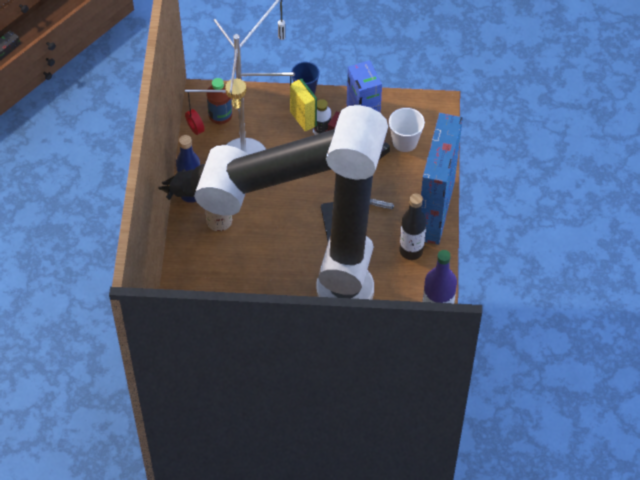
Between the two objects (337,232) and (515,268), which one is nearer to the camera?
(337,232)

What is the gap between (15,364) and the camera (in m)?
4.961

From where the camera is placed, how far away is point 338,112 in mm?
4268

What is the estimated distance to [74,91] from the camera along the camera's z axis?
5.533 meters

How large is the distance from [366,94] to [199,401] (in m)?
0.957

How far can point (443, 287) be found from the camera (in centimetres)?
380.3

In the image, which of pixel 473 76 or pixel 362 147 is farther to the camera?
pixel 473 76

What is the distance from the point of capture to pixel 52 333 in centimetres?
502.0

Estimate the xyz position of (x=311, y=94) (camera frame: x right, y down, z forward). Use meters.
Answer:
(-0.020, -0.349, 3.897)

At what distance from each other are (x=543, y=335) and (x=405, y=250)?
3.634ft

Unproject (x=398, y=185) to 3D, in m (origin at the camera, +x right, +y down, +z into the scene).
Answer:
(0.203, -0.141, 4.211)

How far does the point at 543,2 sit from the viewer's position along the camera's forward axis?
18.882 feet

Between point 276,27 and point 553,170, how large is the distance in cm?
110.6

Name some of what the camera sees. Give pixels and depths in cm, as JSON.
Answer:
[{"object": "cup", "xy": [406, 128], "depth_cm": 428.8}, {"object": "bottle", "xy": [219, 103], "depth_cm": 424.1}]

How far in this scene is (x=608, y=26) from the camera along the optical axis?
569.6 cm

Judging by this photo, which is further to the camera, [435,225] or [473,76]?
[473,76]

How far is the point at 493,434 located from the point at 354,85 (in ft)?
4.074

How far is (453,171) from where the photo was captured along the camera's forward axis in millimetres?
4064
